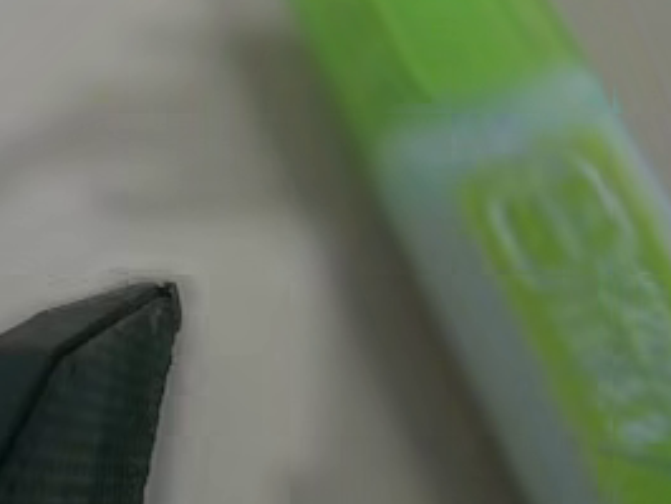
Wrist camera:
> What is the distance between the camera and point (339, 220)? Round it. Reply in plain English.
The range from the camera to point (339, 220) is 11 centimetres.
> From this vantage point, how far off is point (263, 34)? Round it. Reply in plain English.
From the viewpoint of this photo, point (263, 34) is 12 centimetres away.
> Tell me which of point (129, 248) and point (573, 318) is more distant from the lens. Reply in plain English.
Of point (129, 248) and point (573, 318), the more distant from the viewpoint is point (129, 248).
> How much distance separates the camera from point (205, 154)? Round it. Reply in plain English.
The camera's distance to point (205, 154) comes out to 11 centimetres.
> Judging from the image, how far is point (573, 318) from point (205, 154)? Round it. Reply in plain English.
Point (205, 154) lies at a distance from point (573, 318) of about 5 centimetres.
> I want to know how far point (263, 34) is from point (129, 248). Round it. Reply in plain English.
The distance separating point (263, 34) and point (129, 248) is roughly 3 centimetres.
> Between point (140, 404) and point (339, 220), how far is it? Round it. Reply in plain English.
The real-world distance between point (339, 220) and point (140, 404) is approximately 3 centimetres.
> What distance is point (140, 404) from the camera at? Round it. Reply in plain English.
Along the camera's viewing axis, point (140, 404) is 9 centimetres out.
